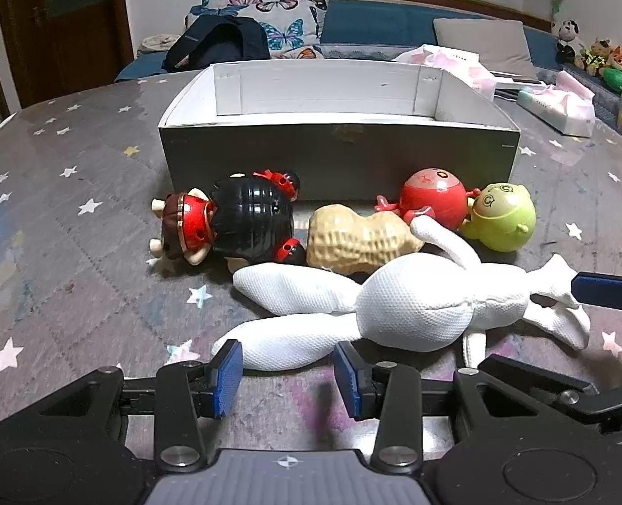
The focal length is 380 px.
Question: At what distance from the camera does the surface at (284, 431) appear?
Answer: 16.2 centimeters

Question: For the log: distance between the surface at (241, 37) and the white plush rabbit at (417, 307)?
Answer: 136.3 centimeters

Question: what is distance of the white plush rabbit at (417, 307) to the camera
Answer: 16.6 centimeters

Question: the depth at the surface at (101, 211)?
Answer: 28.8 centimeters

